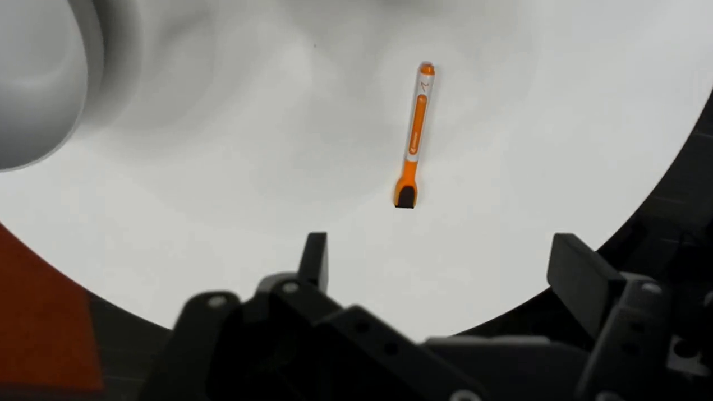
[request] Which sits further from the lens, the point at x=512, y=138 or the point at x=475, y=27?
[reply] The point at x=512, y=138.
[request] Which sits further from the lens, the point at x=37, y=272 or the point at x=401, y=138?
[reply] The point at x=37, y=272.
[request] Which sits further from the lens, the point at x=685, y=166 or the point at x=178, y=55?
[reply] The point at x=685, y=166.
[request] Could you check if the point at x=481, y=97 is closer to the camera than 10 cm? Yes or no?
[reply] No.
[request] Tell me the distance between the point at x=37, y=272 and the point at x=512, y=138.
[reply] Approximately 146.7 cm.
